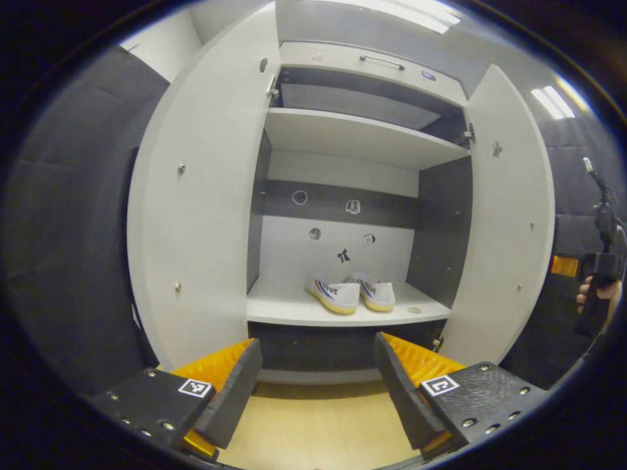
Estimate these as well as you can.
Say whether the cabinet located at column 356, row 136 is located less than 350 mm from the camera that shot this. Return a boolean. Answer n/a if you can't see it. false
Straight-line distance, pixel column 462, row 140 to pixel column 411, row 321, in mm? No need to be exact. 592 mm
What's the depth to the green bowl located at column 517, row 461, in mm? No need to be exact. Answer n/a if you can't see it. n/a
Give me the depth of pixel column 371, row 91. In mm, please. No need to be exact. 469 mm
